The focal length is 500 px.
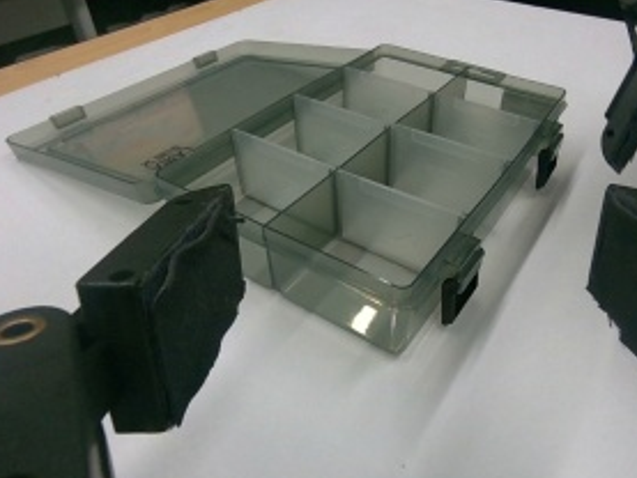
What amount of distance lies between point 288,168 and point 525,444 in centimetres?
15.8

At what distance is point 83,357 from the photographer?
2.76 inches

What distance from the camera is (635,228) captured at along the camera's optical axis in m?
0.084

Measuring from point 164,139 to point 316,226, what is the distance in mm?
151

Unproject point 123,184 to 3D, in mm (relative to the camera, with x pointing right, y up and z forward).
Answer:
(-101, 28, 275)

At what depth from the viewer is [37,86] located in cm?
40.1

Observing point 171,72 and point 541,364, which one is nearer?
point 541,364

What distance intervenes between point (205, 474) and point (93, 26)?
1.976 meters

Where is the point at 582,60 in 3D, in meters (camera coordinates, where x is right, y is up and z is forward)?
(0.240, 0.163, 0.424)

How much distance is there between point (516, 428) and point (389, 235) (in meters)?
0.098

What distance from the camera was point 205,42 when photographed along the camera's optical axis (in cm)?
46.3

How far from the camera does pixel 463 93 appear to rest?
0.312 metres

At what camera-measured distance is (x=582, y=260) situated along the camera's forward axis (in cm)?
23.2

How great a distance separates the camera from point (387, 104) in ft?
1.000

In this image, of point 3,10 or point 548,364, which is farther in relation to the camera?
point 3,10

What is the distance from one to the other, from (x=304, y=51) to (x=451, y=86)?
0.191 m

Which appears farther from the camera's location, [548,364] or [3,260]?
[3,260]

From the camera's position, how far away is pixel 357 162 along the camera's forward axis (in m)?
0.241

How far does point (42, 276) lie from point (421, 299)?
17.5 cm

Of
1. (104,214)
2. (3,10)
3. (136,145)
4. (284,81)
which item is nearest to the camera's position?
(104,214)

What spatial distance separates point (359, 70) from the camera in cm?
30.7

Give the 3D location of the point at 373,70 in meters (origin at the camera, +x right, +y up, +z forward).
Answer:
(0.038, 0.115, 0.336)

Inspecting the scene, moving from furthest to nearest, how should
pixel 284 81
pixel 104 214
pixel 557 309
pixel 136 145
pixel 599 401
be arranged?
pixel 284 81 → pixel 136 145 → pixel 104 214 → pixel 557 309 → pixel 599 401
